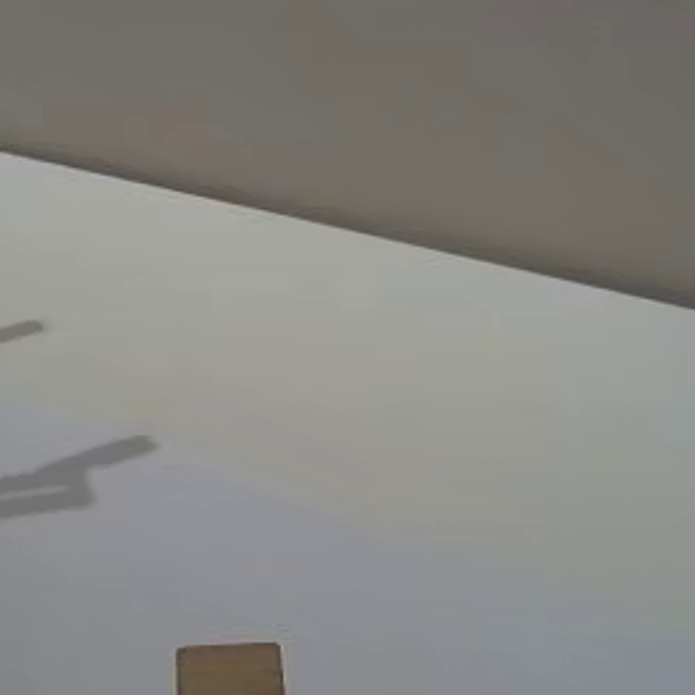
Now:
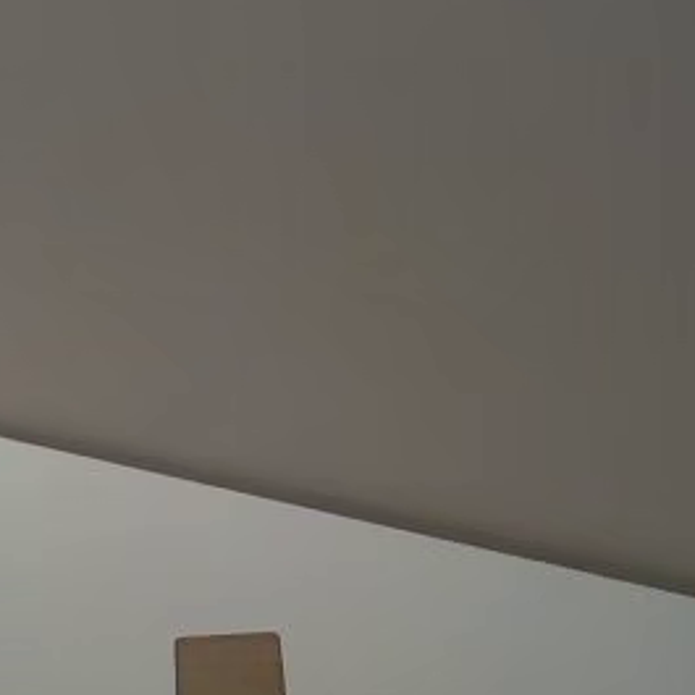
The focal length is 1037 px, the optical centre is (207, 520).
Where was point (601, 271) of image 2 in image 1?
out of view
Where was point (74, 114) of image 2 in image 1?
out of view
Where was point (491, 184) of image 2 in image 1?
out of view
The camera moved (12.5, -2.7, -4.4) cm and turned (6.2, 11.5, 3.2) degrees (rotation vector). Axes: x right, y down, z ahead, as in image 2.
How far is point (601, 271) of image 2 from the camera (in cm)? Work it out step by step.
Same point in image 1: out of view, so can't triangulate
Depth by eye: about 37.0 cm
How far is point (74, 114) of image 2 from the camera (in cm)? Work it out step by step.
Same point in image 1: out of view, so can't triangulate
Depth by eye: about 41.0 cm
